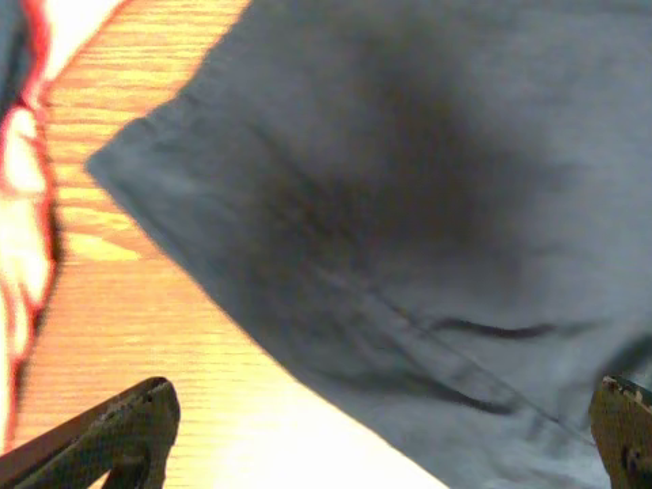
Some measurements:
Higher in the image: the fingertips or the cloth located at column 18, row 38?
the cloth located at column 18, row 38
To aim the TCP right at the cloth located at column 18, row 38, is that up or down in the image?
up
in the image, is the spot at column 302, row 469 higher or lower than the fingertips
lower
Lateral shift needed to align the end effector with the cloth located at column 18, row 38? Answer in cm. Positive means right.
-16
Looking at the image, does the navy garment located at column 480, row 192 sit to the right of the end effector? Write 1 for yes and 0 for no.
1
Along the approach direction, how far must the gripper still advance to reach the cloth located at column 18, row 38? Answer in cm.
14
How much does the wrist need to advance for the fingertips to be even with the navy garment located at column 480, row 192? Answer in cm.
13
